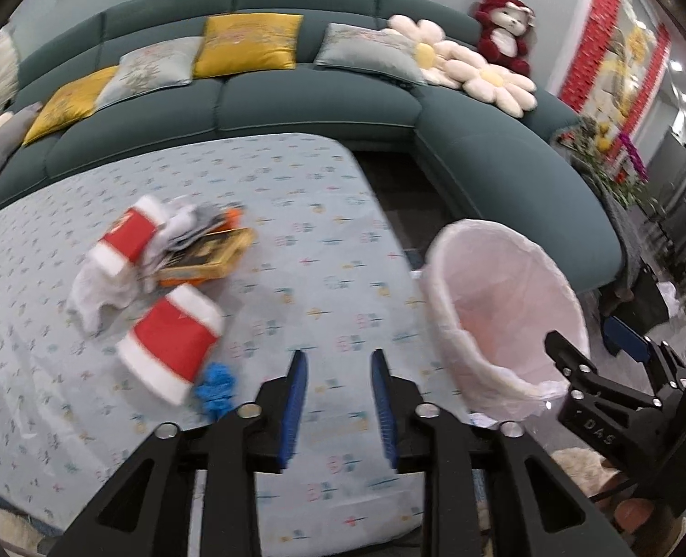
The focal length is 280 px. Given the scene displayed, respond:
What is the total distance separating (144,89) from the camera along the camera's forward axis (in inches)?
25.63

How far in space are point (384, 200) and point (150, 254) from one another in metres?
0.979

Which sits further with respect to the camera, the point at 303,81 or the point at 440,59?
the point at 440,59

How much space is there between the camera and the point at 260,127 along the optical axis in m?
0.757

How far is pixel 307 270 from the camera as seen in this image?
0.961ft

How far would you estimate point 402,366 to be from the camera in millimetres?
244

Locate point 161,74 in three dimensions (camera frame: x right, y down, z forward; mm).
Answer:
(-645, -737, 655)

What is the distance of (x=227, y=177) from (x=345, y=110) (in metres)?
0.617

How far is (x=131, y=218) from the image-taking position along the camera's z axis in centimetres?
21.0

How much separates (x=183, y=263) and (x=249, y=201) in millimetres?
150

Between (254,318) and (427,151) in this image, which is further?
(427,151)

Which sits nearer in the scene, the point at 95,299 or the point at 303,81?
the point at 95,299

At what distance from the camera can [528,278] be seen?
370mm

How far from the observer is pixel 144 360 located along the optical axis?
0.569 ft

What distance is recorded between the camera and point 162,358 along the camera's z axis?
17.8 centimetres

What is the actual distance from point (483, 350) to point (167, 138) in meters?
0.994

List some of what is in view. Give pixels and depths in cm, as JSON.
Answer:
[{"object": "white crumpled bag", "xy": [98, 288], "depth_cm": 20.5}, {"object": "yellow box", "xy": [208, 258], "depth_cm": 21.1}, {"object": "pale blue patterned cloth", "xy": [290, 242], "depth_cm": 31.1}, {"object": "blue crumpled scrap", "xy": [217, 384], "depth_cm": 19.5}]

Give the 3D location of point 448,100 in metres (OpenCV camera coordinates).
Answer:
(0.415, -0.697, 0.896)
